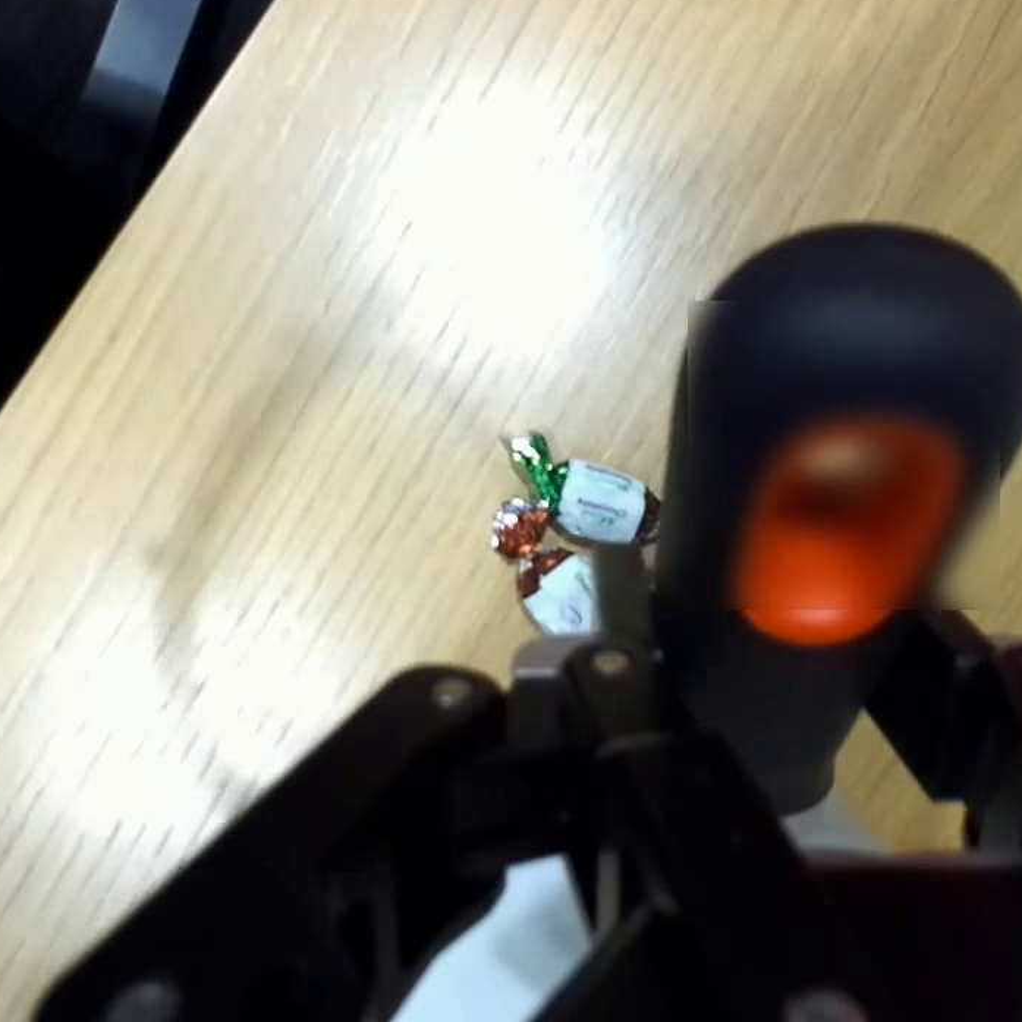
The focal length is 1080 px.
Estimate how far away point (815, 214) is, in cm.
30.7
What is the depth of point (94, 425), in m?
0.29
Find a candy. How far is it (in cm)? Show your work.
Pixel: (604, 506)
Opposite edges: (561, 531), (593, 463)
Apparent size = sqrt((593 - 561)^2 + (531 - 463)^2) = 75 px
Physical size: about 2.0 cm
Distance from the camera = focal length * physical size / apparent size = 1080 * 2.0 / 75 = 28.8 cm
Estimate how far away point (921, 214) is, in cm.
30.9
